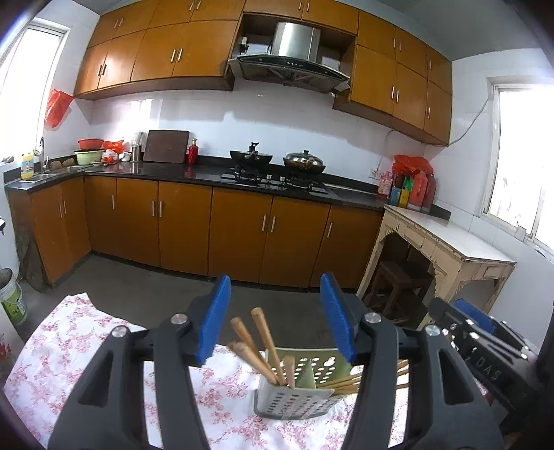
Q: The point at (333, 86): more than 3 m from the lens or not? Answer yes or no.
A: No.
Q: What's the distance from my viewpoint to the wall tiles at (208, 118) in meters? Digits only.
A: 1.59
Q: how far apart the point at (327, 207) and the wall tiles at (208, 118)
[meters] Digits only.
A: 1.24
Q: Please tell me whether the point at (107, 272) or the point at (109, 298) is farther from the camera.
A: point at (107, 272)
